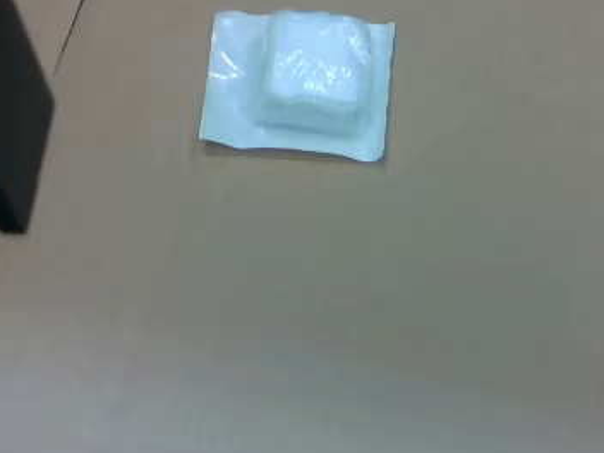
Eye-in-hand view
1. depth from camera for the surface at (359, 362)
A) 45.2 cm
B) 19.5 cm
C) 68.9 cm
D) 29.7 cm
A
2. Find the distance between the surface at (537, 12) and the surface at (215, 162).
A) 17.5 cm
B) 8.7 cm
A
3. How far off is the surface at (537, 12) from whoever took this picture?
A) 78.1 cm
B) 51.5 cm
B
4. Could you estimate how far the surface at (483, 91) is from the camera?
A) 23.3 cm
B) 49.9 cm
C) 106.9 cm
B
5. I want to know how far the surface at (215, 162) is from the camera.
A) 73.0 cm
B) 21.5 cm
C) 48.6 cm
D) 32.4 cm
C
